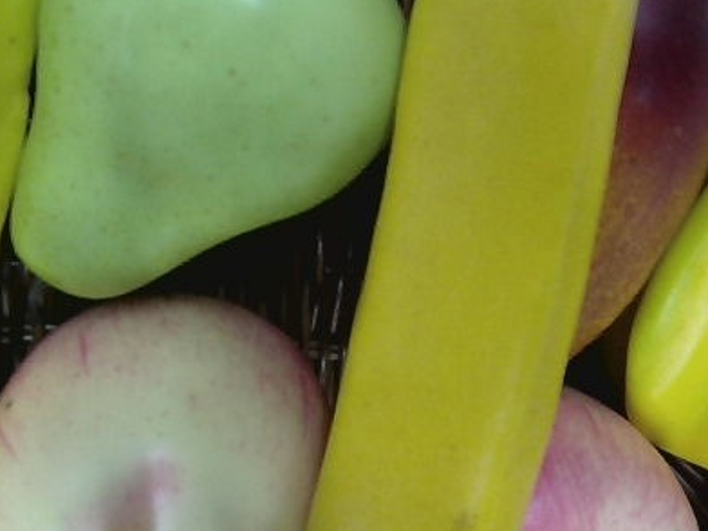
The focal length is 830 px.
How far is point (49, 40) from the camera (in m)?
0.143
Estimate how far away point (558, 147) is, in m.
0.130
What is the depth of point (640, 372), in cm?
19.3
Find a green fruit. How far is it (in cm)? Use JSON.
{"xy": [221, 40], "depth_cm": 13.1}
